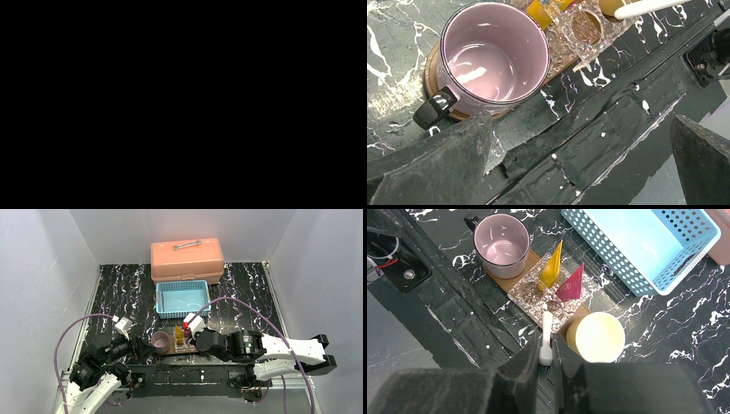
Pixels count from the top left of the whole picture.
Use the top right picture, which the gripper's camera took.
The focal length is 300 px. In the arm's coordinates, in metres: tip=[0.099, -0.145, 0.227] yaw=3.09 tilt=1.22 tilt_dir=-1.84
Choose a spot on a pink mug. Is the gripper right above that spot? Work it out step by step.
Pink mug: at (492, 59)
Spot straight below the gripper: (479, 147)
Gap right in the image ≈ -0.004 m
Gap up in the image ≈ 0.088 m
Image right, in the arm's axes = (cos(yaw), sin(yaw)) = (cos(3.09), sin(3.09)) = (-0.999, 0.052)
Image up, in the arm's axes = (-sin(yaw), cos(yaw)) = (-0.052, -0.999)
Move = gap right · image right + gap up · image up = -0.004 · (-0.999, 0.052) + 0.088 · (-0.052, -0.999) = (-0.001, -0.088) m
Target = tip + move = (0.099, -0.145) + (-0.001, -0.088) = (0.098, -0.233) m
Length of the move = √((-0.001)² + (-0.088)²) = 0.088 m
Lined up (within 0.02 m)? 0.088 ≥ 0.02, so no
